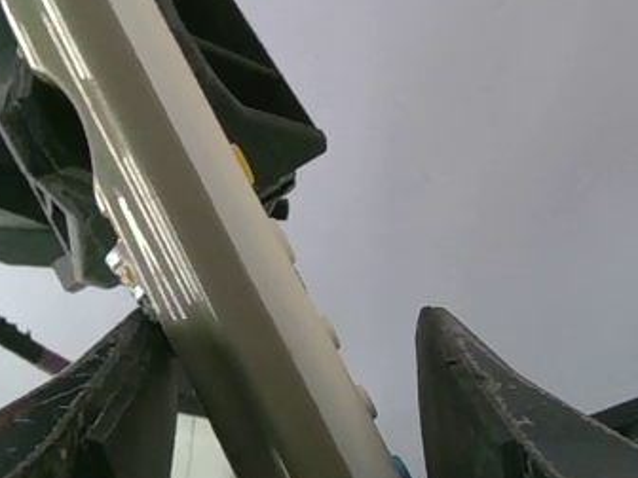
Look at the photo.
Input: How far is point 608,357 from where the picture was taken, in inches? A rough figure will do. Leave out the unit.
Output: 29
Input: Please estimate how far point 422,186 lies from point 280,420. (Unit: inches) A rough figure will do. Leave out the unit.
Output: 24
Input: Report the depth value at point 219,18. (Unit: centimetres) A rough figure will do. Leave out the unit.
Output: 22
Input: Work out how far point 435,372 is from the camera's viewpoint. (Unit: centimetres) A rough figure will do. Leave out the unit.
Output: 13
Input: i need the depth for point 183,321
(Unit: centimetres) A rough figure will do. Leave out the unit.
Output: 12
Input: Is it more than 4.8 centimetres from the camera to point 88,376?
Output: yes
